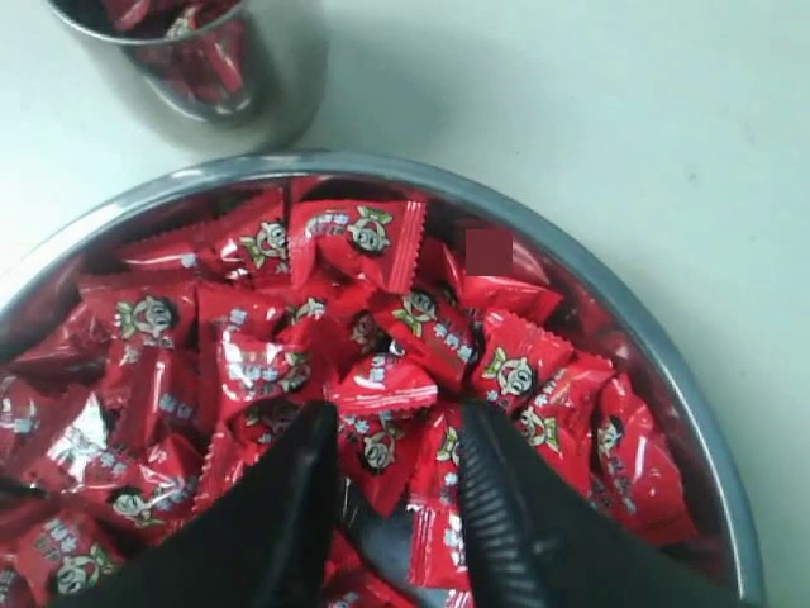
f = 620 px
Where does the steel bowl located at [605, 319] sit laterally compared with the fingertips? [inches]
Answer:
2.3 inches right
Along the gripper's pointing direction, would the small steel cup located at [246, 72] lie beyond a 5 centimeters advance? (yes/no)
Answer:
Yes
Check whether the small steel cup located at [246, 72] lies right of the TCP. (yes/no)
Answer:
No
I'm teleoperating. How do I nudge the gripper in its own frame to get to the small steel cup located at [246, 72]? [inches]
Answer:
1.7 inches left, then 2.5 inches up, then 3.3 inches forward
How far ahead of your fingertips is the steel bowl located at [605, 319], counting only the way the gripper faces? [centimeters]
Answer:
6.0 centimeters
